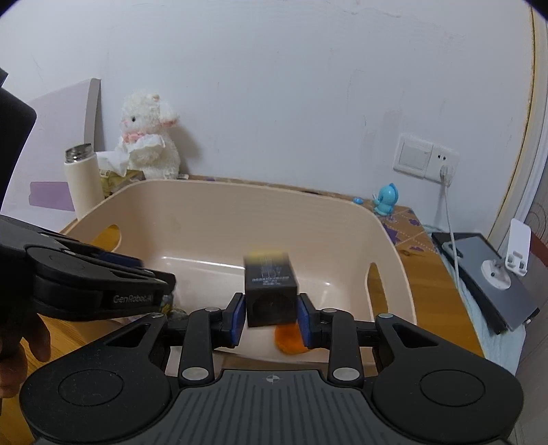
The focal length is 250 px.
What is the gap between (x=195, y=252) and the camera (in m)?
0.332

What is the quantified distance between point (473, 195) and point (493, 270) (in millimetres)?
217

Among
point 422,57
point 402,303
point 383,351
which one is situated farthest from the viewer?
point 422,57

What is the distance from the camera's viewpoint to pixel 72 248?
5.81 inches

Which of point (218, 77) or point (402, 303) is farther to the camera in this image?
point (218, 77)

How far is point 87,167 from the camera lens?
0.320 m

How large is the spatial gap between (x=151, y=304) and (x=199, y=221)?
0.659 ft

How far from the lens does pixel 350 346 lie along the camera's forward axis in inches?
2.76

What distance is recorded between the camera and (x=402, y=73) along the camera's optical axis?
408 mm

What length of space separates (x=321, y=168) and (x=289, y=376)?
553 millimetres

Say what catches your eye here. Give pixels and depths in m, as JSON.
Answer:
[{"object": "white plush lamb", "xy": [150, 136], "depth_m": 0.455}]

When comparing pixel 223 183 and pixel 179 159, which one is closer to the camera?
pixel 223 183

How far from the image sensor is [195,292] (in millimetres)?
295

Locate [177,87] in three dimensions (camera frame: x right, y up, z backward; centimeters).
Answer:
(-22.5, 35.3, -48.4)

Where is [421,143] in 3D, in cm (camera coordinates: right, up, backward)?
(33.7, 22.1, -48.7)

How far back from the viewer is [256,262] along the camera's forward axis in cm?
15.0

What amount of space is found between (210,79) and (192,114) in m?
0.094

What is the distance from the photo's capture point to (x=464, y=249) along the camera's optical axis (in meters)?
0.492
